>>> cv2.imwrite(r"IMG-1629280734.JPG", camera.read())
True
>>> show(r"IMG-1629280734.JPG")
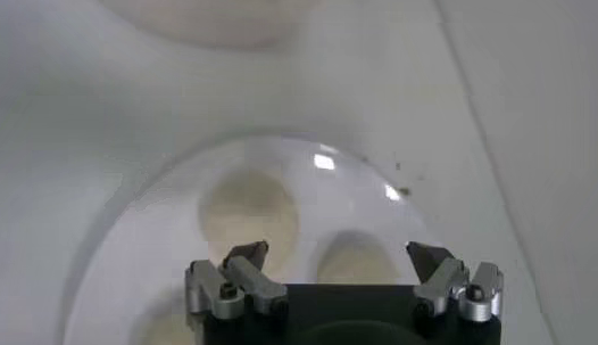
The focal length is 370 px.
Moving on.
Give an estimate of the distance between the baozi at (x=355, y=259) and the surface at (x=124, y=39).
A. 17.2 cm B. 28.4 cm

B. 28.4 cm

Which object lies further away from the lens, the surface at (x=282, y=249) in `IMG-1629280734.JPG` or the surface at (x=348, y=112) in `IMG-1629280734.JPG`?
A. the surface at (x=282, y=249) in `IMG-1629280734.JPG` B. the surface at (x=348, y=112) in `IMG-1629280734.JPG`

B. the surface at (x=348, y=112) in `IMG-1629280734.JPG`

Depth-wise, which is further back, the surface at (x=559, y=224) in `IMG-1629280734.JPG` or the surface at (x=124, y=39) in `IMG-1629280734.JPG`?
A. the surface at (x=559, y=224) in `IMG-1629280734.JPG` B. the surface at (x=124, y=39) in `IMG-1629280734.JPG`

A. the surface at (x=559, y=224) in `IMG-1629280734.JPG`

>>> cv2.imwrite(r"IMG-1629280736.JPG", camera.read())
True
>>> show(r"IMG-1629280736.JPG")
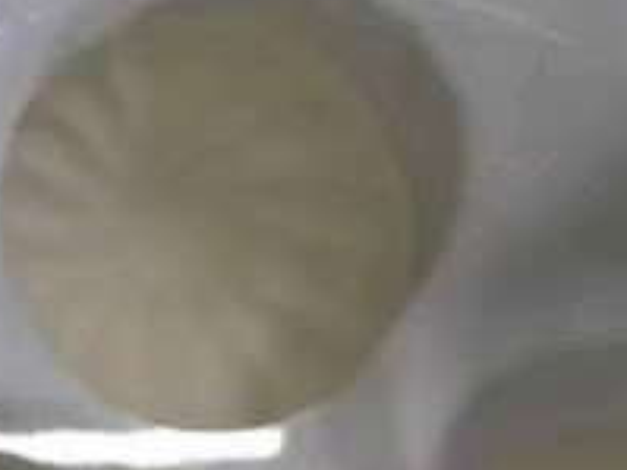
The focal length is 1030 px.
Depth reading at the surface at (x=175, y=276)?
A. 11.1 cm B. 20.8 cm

B. 20.8 cm

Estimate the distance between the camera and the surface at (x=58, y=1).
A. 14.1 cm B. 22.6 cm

B. 22.6 cm

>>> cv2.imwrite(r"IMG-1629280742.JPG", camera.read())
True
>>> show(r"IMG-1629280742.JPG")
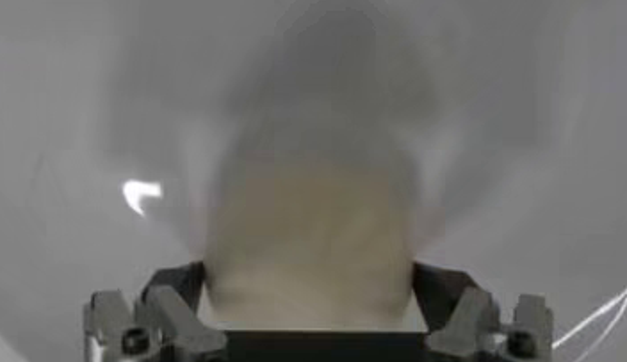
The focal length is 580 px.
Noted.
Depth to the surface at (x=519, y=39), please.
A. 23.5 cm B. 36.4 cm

A. 23.5 cm

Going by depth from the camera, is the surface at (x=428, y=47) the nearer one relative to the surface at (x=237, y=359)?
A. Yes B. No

B. No

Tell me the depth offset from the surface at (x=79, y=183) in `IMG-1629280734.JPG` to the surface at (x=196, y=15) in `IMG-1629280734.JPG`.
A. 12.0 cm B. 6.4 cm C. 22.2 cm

B. 6.4 cm

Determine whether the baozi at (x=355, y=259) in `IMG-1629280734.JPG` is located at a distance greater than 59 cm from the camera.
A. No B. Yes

A. No

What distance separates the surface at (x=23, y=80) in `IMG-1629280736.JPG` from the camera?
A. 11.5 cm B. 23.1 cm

B. 23.1 cm

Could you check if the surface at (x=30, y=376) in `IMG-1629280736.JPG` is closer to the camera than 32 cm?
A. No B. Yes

B. Yes

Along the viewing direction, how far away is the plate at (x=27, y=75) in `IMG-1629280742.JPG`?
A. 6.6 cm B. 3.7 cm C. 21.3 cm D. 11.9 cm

C. 21.3 cm

